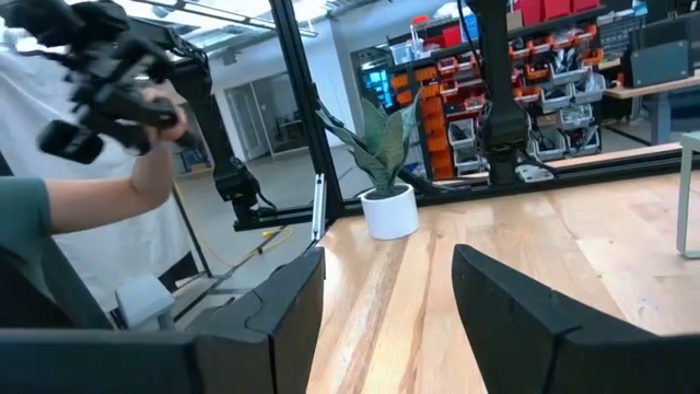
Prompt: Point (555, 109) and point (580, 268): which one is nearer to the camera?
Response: Point (580, 268)

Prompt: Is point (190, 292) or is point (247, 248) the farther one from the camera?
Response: Point (247, 248)

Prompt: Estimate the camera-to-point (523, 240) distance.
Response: 50.4 cm

